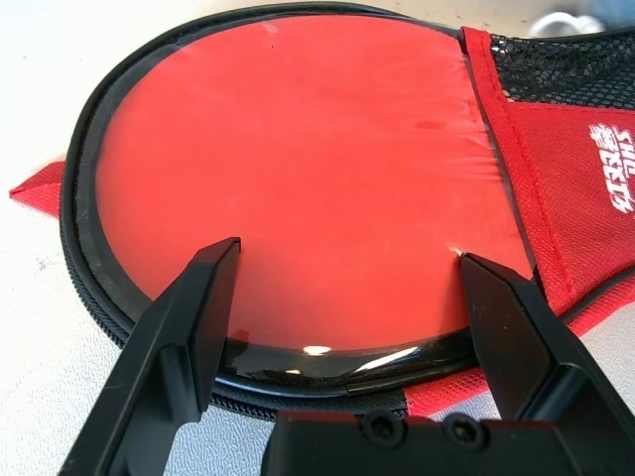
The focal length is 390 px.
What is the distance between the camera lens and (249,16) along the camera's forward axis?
6.78 inches

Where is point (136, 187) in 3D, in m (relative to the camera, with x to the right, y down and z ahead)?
(-0.061, -0.018, 0.133)

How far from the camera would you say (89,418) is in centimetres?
6.2

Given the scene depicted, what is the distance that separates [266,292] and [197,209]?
0.124 feet

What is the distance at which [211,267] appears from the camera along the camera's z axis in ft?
0.324

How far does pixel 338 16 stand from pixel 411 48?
3.6 centimetres

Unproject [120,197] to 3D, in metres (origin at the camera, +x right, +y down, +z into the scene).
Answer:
(-0.066, -0.014, 0.131)

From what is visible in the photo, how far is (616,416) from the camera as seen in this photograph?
0.067 m

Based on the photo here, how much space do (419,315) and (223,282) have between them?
57mm

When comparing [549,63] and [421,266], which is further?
[549,63]

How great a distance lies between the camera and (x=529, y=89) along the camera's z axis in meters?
0.162

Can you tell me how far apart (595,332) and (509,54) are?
119mm

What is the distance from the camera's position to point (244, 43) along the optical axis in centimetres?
16.6

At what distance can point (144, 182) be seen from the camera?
5.26 inches

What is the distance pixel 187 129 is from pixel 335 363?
0.099 meters

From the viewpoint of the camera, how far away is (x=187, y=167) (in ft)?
0.452

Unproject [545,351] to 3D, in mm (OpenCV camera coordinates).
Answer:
(46, 23, 79)

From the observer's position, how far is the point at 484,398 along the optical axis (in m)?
0.118

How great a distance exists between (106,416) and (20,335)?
88mm

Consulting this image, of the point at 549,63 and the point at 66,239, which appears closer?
the point at 66,239
